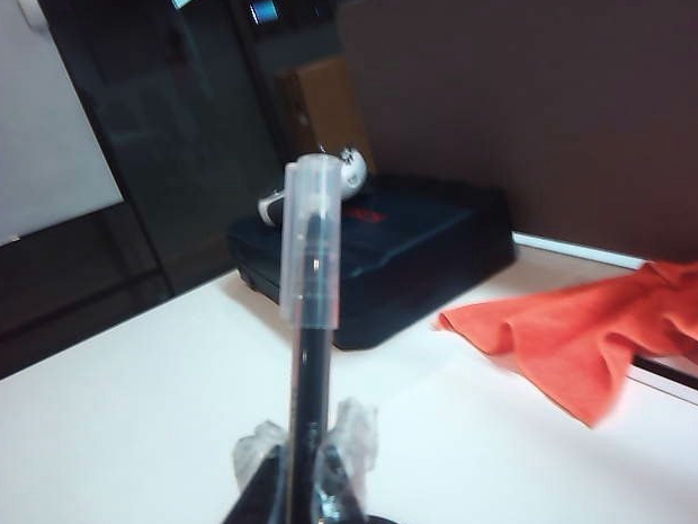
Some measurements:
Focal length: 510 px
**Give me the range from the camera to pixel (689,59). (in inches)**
15.6 inches

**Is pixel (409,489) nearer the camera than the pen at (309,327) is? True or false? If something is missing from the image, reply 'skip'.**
false

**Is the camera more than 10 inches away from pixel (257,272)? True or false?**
true

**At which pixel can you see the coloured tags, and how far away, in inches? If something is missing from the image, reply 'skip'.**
skip

